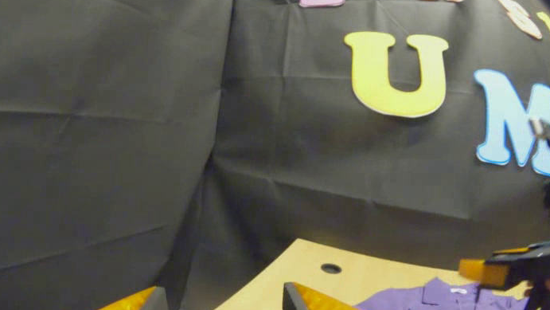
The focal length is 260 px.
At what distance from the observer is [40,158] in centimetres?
40.5

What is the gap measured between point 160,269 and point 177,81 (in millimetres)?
808

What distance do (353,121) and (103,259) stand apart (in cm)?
94.0

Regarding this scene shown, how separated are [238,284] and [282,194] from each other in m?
0.516

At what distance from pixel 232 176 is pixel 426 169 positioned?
729mm

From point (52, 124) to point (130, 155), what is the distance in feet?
0.892

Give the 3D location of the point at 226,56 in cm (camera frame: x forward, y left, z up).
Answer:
(110.5, 20.9, 53.3)

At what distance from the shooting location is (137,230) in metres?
0.698

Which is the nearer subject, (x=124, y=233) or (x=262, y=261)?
(x=124, y=233)

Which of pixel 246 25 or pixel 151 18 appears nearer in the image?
pixel 151 18

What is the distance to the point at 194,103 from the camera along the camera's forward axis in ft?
3.069

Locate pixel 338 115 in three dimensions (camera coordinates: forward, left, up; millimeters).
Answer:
(854, -223, 156)

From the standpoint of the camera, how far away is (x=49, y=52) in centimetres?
38.8

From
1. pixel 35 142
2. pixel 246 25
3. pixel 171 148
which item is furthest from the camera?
pixel 246 25

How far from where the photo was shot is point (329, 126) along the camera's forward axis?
86.6cm

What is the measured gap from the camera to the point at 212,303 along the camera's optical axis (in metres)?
0.989

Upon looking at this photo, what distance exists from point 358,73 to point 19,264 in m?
1.210

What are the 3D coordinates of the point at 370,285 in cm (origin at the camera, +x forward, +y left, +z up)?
(52.4, -25.6, -35.4)

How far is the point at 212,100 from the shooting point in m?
1.038

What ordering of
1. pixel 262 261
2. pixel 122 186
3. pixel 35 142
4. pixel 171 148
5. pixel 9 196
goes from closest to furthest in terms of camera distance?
pixel 9 196 → pixel 35 142 → pixel 122 186 → pixel 171 148 → pixel 262 261

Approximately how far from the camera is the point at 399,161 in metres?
0.739

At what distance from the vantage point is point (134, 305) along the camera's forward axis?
9.7cm
